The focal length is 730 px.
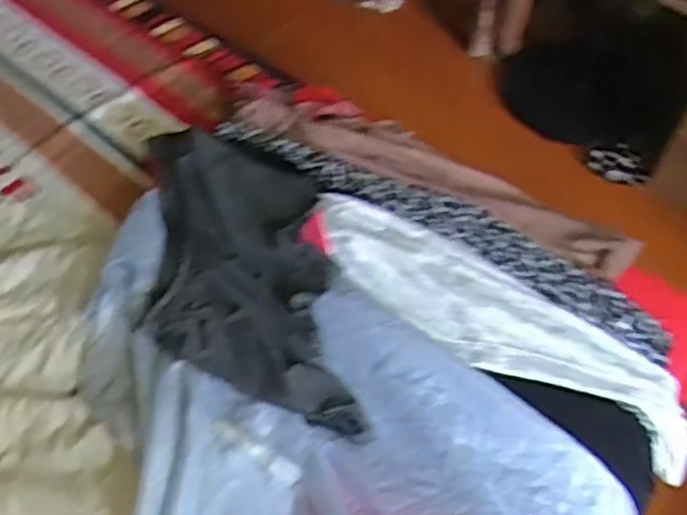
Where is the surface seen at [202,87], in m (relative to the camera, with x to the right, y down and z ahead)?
(-0.248, -0.299, 1.289)

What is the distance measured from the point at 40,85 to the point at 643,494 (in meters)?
1.174

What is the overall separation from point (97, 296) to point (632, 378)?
68.3cm

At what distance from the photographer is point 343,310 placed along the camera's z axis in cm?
89.9

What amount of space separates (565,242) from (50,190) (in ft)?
2.576

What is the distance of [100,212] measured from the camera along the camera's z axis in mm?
1108

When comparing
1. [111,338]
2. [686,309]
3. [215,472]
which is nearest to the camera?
[215,472]

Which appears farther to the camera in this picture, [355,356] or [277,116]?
[277,116]

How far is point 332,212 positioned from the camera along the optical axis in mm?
986

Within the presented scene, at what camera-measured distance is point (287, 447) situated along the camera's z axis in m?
0.845

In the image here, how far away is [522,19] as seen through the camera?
80.66 inches

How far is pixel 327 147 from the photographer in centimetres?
115.4

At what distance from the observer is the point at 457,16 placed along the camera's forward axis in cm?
217.9

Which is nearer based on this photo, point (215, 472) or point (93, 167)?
point (215, 472)

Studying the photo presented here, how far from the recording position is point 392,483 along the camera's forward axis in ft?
2.750

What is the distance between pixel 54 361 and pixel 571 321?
0.646 meters

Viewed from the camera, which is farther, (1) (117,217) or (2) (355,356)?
(1) (117,217)

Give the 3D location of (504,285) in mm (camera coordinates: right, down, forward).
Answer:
(211, 37, 966)

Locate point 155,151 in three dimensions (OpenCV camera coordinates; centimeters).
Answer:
(-28.8, -16.2, 112.7)

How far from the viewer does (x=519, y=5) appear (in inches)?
79.84

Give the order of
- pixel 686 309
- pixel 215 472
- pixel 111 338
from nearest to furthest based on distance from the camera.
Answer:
pixel 215 472
pixel 111 338
pixel 686 309

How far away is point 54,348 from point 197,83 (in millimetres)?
570

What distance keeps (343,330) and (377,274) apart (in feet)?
0.340
